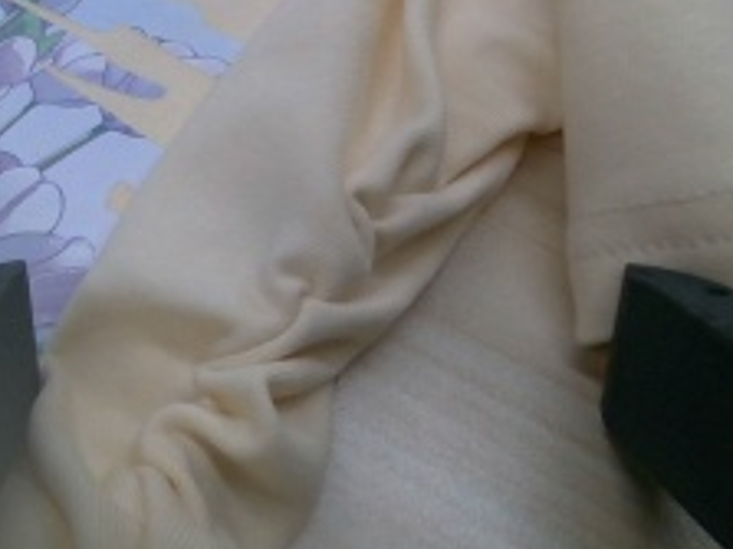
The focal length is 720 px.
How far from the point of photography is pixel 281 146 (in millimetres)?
101

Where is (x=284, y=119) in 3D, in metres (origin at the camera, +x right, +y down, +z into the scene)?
(-0.012, -0.023, 0.103)

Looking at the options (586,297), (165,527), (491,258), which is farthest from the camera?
(491,258)

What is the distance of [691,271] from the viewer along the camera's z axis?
0.296 feet

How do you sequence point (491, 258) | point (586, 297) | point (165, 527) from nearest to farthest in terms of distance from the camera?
point (165, 527) → point (586, 297) → point (491, 258)

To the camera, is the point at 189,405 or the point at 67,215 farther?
the point at 67,215

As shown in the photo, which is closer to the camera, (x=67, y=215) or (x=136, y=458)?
(x=136, y=458)

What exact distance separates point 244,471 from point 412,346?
0.04 m

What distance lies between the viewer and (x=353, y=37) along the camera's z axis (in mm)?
114

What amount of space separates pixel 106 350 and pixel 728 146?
77mm

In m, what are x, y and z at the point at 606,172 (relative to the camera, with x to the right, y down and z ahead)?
(0.030, -0.013, 0.095)

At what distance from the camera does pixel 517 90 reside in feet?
0.40

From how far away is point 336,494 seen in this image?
0.10m

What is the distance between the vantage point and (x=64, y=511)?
0.07 metres

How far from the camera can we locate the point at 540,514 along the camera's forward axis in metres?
0.10

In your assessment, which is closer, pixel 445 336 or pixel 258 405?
pixel 258 405

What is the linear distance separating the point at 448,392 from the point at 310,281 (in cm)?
3.1

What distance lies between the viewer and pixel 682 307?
0.261 ft

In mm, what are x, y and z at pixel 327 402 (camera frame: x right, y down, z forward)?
(-6, 17, 97)

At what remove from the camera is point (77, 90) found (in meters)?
0.12

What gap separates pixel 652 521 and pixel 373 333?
0.143ft

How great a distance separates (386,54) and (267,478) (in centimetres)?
7.1
